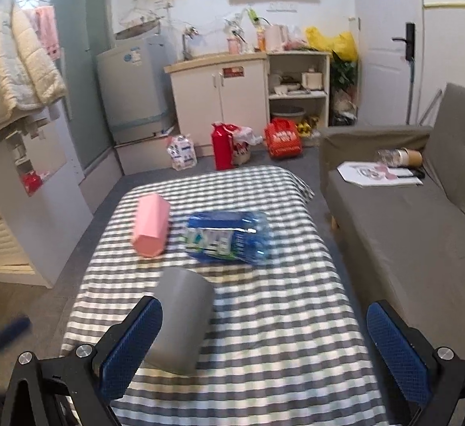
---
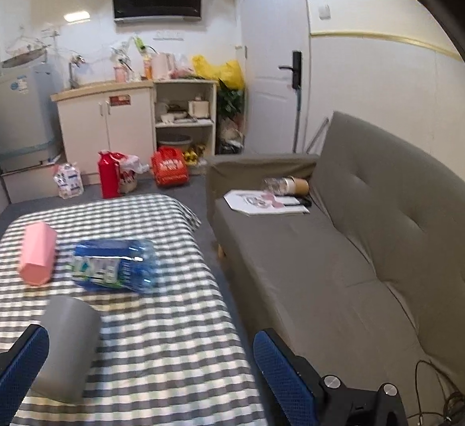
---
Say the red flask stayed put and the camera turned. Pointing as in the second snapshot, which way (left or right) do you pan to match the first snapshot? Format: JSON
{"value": "left"}
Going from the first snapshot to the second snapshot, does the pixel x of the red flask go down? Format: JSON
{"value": "yes"}
